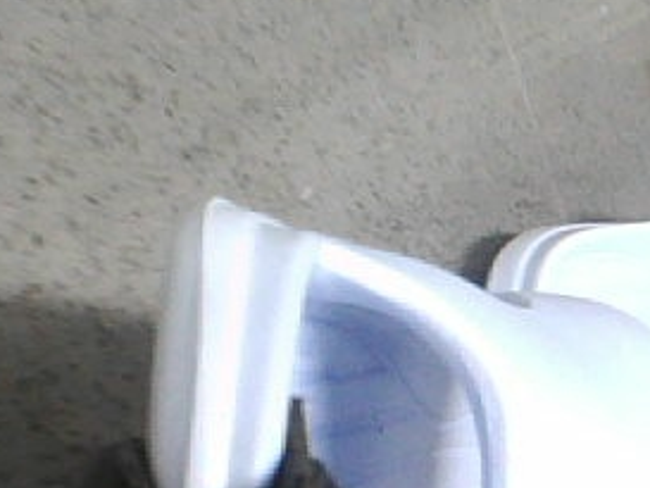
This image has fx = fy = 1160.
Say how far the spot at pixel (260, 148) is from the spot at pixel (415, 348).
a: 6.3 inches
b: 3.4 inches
a
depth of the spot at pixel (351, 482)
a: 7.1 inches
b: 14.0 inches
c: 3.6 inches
a
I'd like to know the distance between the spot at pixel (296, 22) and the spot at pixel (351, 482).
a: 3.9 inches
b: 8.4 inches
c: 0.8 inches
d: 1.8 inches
b
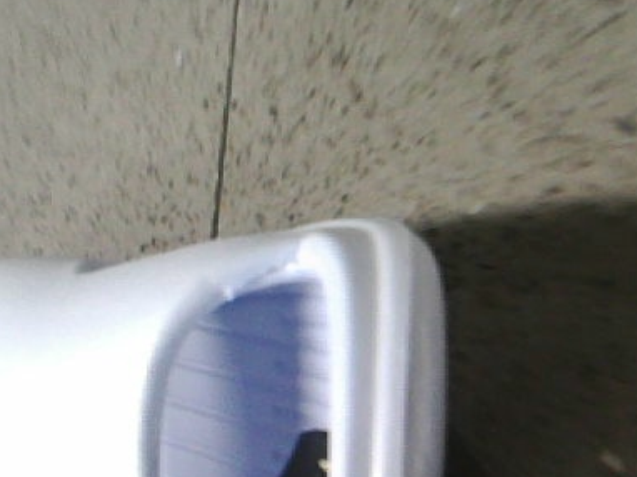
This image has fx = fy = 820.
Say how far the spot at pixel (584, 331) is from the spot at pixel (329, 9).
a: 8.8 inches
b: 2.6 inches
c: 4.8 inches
c
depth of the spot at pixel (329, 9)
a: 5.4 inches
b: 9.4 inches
b
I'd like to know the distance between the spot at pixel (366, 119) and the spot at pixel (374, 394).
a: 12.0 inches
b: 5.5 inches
b
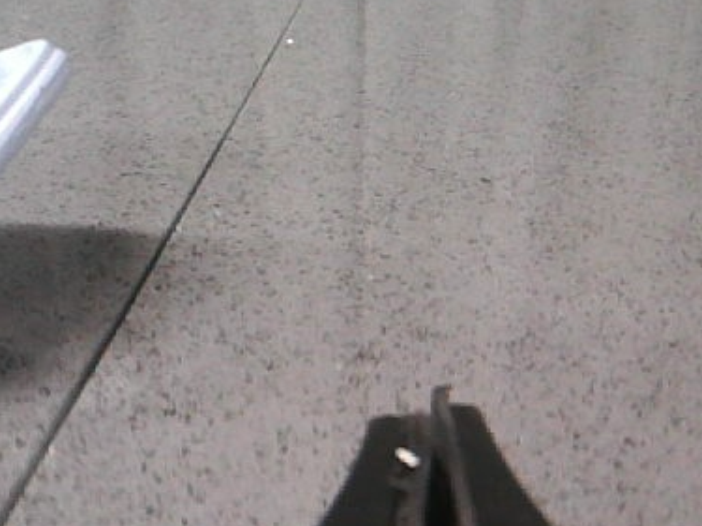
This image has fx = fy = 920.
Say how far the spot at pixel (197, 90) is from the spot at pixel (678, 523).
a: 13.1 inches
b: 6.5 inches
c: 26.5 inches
a
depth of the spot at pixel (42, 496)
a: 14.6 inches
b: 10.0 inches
b
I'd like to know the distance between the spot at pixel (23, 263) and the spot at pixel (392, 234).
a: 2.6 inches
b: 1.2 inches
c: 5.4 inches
c
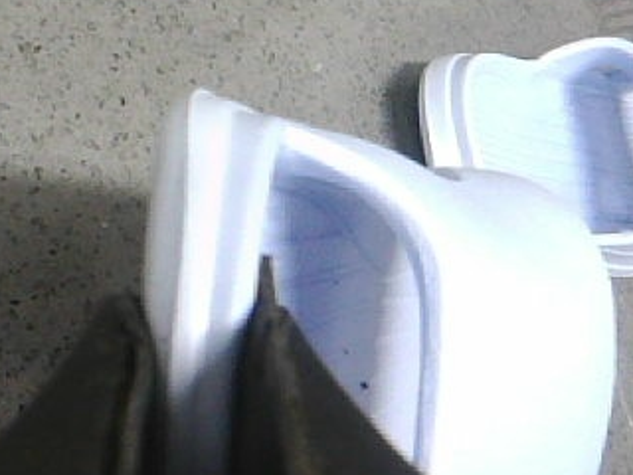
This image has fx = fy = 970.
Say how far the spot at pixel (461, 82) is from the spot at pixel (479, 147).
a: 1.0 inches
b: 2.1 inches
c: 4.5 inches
a
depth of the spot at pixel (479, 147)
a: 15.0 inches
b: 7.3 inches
a
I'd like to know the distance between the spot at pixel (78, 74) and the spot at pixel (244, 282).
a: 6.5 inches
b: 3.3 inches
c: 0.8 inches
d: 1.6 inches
a
